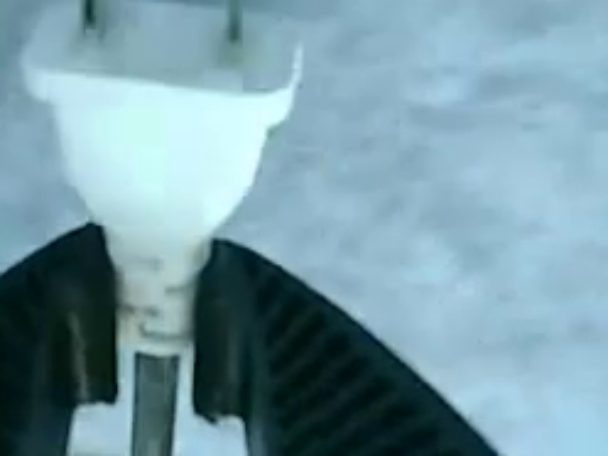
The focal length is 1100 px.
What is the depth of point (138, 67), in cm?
10.3
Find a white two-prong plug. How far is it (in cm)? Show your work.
Pixel: (167, 94)
Edges: (24, 50), (262, 149)
Apparent span = √((262 − 24)² + (149 − 50)²) = 258 px
Real span ≈ 2.5 cm
Distance from the camera = focal length × real span / apparent span = 1100 × 2.5 / 258 = 10.7 cm
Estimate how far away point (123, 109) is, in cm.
10.4
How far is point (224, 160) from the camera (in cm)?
10.9
